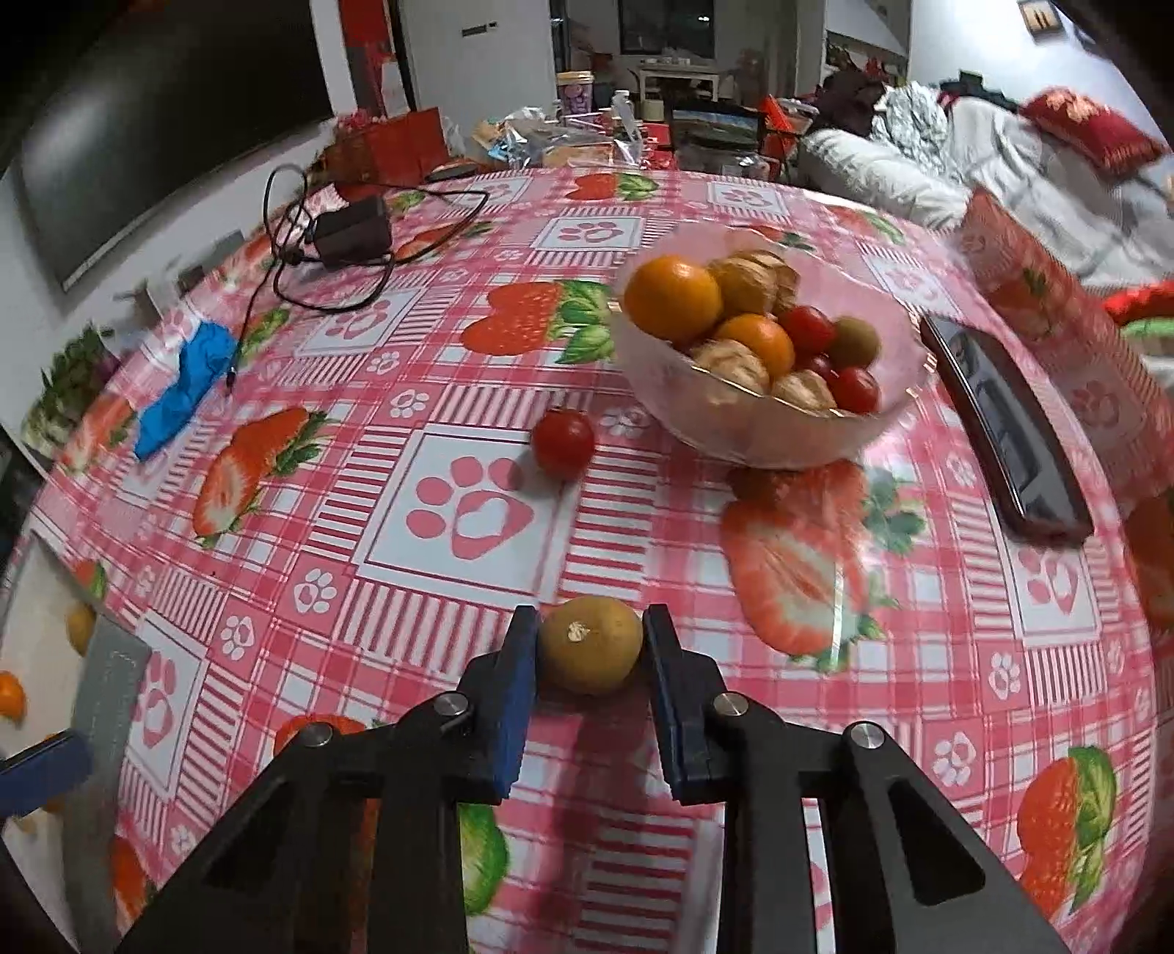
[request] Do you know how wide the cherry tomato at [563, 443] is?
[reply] My estimate is 2.2 cm.
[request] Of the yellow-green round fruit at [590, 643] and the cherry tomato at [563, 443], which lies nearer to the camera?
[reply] the yellow-green round fruit
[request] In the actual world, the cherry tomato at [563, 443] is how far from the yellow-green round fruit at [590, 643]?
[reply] My estimate is 6.8 cm.
